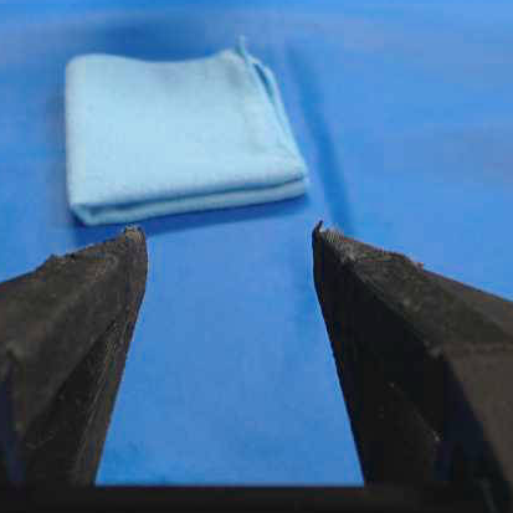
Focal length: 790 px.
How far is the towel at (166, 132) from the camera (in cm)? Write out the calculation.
True span ~ 14.4 cm
Opposite edges: (67, 142), (288, 121)
Span in pixels = sqrt((288 - 67)**2 + (142 - 121)**2) = 222 px
Distance = focal length * true span / span in pixels = 790 * 14.4 / 222 = 51.2 cm
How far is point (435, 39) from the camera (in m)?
0.604
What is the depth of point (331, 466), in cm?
35.4
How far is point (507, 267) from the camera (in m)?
0.436
